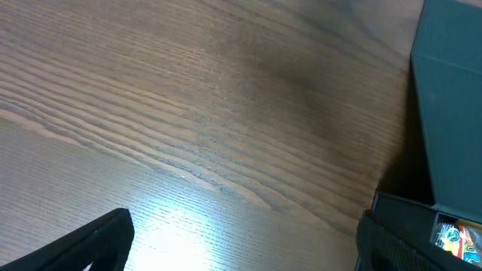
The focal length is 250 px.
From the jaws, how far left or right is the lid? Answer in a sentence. Lining my fingers up with the lid takes a sideways move of 24.3 cm right.
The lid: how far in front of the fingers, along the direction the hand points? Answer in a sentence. Along where the gripper points, the separation between its tips and the lid is 23.4 cm.
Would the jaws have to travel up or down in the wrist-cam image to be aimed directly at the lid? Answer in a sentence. From the wrist cam's viewpoint, getting the tool on the lid means going up.
